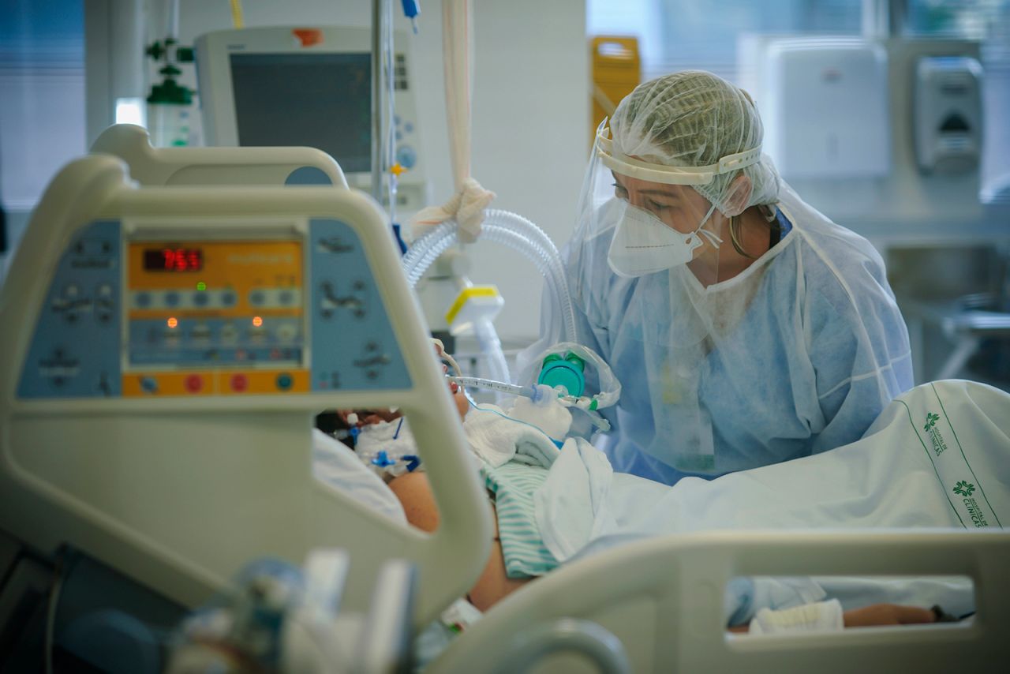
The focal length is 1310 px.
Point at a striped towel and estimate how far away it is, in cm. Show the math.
Pixel: (518, 518)
Opposite edges: (508, 463), (530, 577)
Apparent span = sqrt((530 - 508)**2 + (577 - 463)**2) = 116 px
Real span ~ 15.0 cm
Depth = focal length * real span / apparent span = 1310 * 15.0 / 116 = 169.4 cm
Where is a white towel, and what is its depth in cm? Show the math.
Pixel: (574, 499)
Opposite edges: (562, 561), (587, 443)
Apparent span = sqrt((587 - 562)**2 + (561 - 443)**2) = 121 px
Real span ~ 15.8 cm
Depth = focal length * real span / apparent span = 1310 * 15.8 / 121 = 171.1 cm
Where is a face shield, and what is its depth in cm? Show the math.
Pixel: (659, 209)
Opposite edges: (588, 179), (725, 235)
Apparent span = sqrt((725 - 588)**2 + (235 - 179)**2) = 148 px
Real span ~ 22.2 cm
Depth = focal length * real span / apparent span = 1310 * 22.2 / 148 = 196.5 cm
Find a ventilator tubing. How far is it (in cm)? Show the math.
Pixel: (518, 241)
Opposite edges: (428, 231), (574, 312)
Apparent span = sqrt((574 - 428)**2 + (312 - 231)**2) = 167 px
Real span ~ 27.4 cm
Depth = focal length * real span / apparent span = 1310 * 27.4 / 167 = 214.9 cm
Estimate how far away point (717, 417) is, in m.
2.003
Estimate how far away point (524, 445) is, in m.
1.868
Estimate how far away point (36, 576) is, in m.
1.406
